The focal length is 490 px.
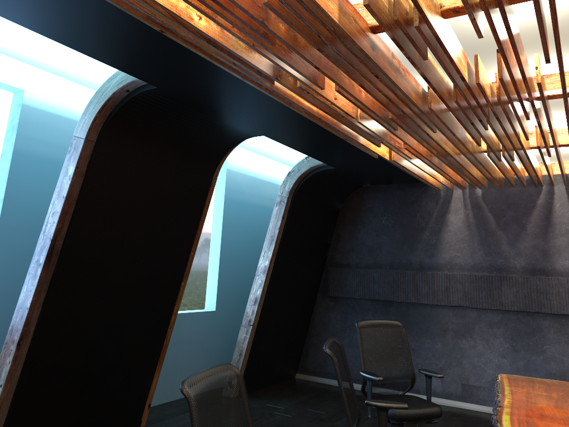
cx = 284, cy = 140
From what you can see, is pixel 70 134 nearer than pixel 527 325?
Yes

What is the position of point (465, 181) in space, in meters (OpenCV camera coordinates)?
(2.59, 0.59, 6.97)

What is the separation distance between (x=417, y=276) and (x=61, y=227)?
5114 mm

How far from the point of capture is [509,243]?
6.68 metres

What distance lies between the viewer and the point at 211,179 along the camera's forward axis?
17.7ft

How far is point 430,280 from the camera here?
7.08 metres

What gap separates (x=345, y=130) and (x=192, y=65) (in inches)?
66.8

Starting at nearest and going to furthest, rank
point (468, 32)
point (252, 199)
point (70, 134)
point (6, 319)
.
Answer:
point (468, 32)
point (6, 319)
point (70, 134)
point (252, 199)

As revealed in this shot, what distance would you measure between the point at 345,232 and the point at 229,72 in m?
5.32

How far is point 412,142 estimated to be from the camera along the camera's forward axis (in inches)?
192

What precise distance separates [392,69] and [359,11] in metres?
0.47

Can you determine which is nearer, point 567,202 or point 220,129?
point 220,129

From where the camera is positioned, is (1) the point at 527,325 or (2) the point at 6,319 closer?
(2) the point at 6,319

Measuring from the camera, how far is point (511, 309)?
6463 mm

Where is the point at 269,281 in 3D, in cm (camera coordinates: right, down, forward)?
(-21, 195, 672)

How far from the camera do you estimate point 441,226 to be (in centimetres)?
721

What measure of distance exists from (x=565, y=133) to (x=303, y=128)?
9.24 ft

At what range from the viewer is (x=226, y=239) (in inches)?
292

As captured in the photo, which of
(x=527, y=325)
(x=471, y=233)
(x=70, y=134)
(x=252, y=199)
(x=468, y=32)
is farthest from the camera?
(x=252, y=199)

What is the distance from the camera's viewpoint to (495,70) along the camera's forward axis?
14.9 ft

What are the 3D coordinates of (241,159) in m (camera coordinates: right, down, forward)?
(-0.70, 0.32, 7.92)

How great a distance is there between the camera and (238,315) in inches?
295

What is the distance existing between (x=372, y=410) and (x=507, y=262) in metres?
3.32
